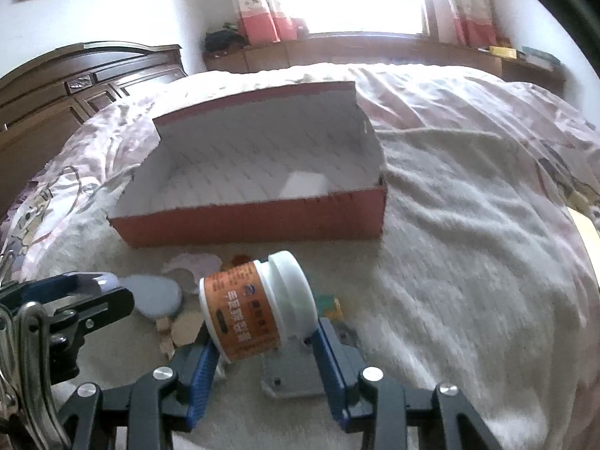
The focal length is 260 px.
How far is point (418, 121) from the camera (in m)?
0.307
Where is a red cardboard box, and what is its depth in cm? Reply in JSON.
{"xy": [286, 163], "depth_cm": 30.5}
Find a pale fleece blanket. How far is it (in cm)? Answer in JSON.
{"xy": [467, 292], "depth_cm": 15.5}
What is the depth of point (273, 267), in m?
0.105
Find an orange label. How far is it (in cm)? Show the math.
Location: (243, 319)
Opposite edges: (226, 270), (255, 355)
Size in pixels = √((255 − 226)² + (355 − 270)²) = 90 px
Real size ≈ 3.6 cm
Distance = focal length × real size ÷ size in pixels = 260 × 3.6 ÷ 90 = 10.4 cm
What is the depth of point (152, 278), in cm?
22.7
